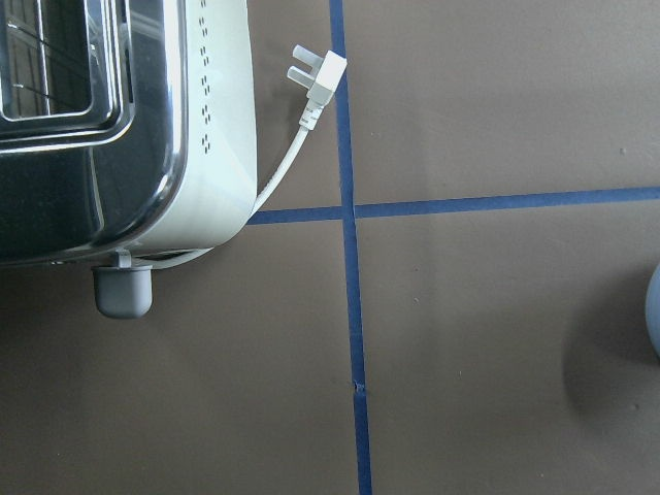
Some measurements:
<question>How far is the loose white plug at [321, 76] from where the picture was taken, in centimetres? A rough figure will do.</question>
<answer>33 centimetres.</answer>
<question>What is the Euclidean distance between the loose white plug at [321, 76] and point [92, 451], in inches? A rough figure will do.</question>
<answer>13 inches.</answer>
